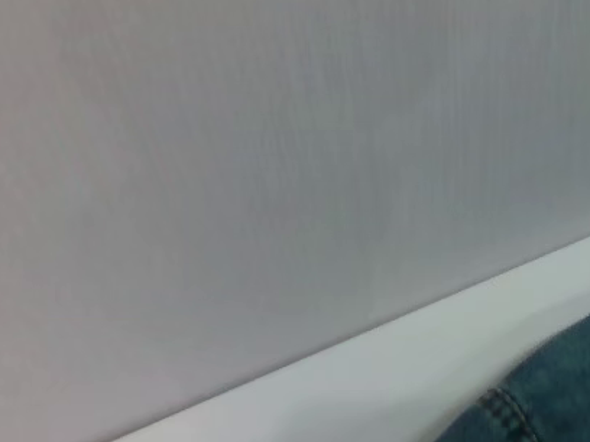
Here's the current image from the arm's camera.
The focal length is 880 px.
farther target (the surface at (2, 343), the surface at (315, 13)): the surface at (2, 343)
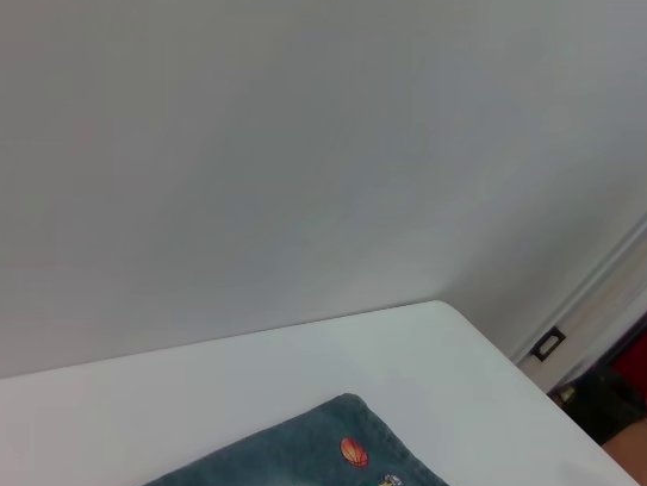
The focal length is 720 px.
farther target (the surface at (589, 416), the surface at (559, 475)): the surface at (589, 416)
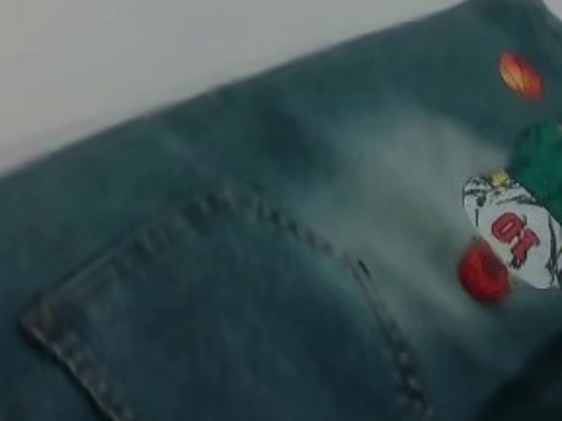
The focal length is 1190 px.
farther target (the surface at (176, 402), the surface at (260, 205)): the surface at (260, 205)
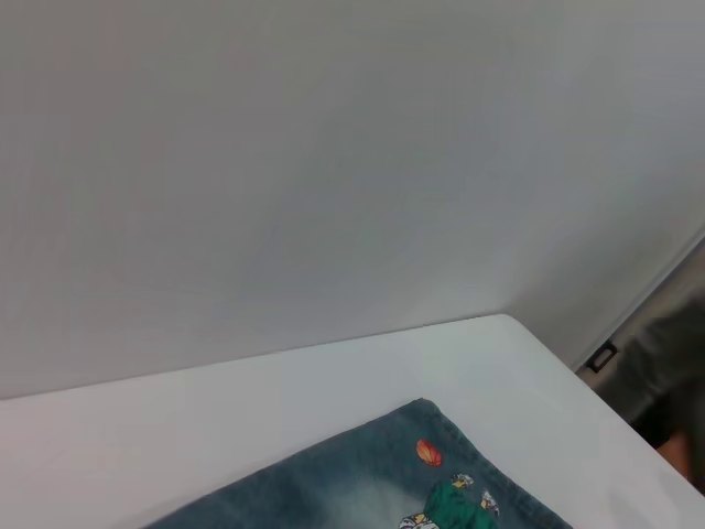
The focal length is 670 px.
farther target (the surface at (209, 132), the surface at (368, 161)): the surface at (368, 161)
